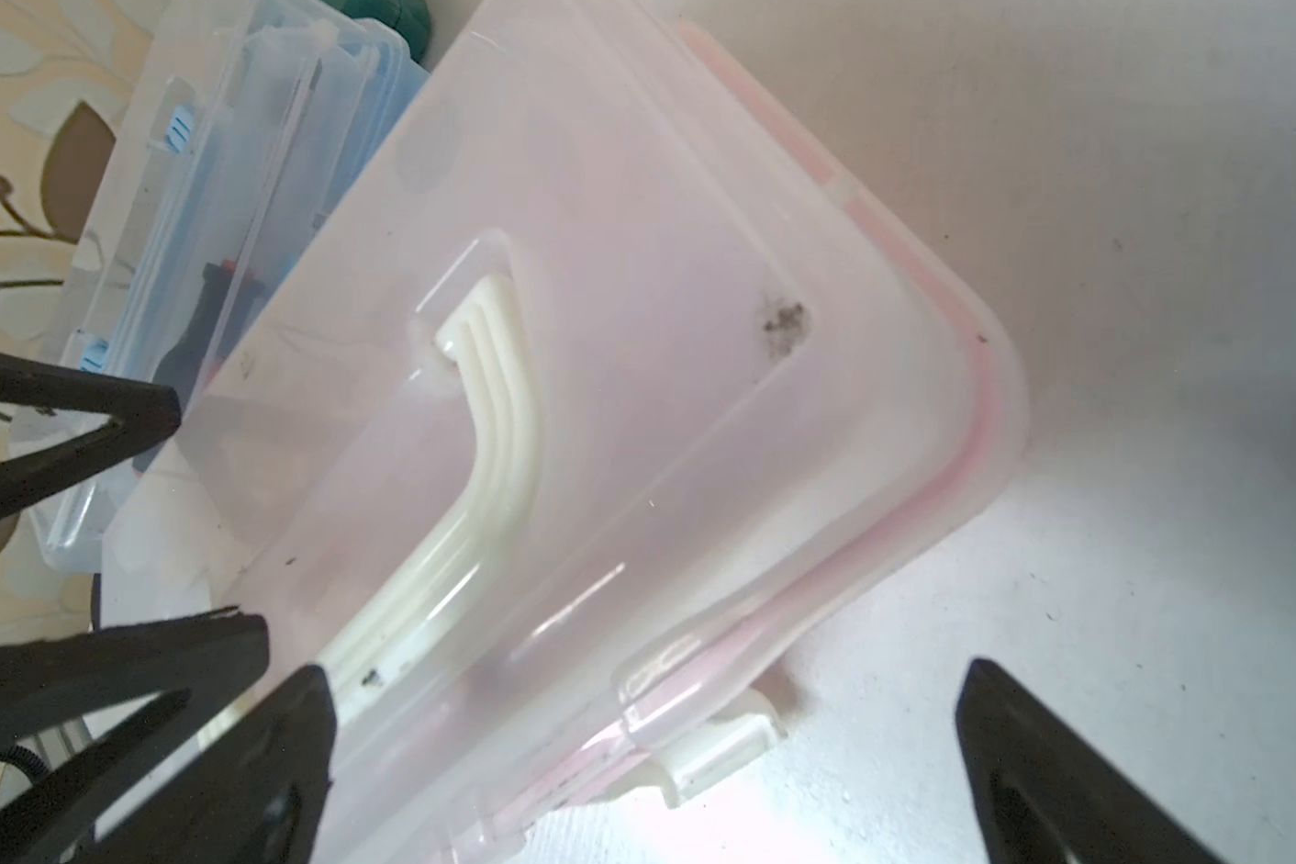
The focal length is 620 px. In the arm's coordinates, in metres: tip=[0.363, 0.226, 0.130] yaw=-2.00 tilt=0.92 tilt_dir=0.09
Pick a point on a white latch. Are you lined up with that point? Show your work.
White latch: at (719, 750)
Where the gripper would land, going straight down: (839, 637)
Error right in the image ≈ -0.041 m
Error up in the image ≈ -0.034 m
Image right, in the arm's axes = (cos(yaw), sin(yaw)) = (cos(-2.00), sin(-2.00)) = (-0.416, -0.909)
Image up, in the arm's axes = (-sin(yaw), cos(yaw)) = (0.909, -0.416)
Move = error right × image right + error up × image up = -0.041 × (-0.416, -0.909) + (-0.034) × (0.909, -0.416) = (-0.014, 0.051) m
New position = tip + move = (0.363, 0.226) + (-0.014, 0.051) = (0.349, 0.277) m
Length of the move = √((-0.014)² + 0.051²) = 0.053 m
Lined up (within 0.02 m)? 0.053 ≥ 0.02, so no
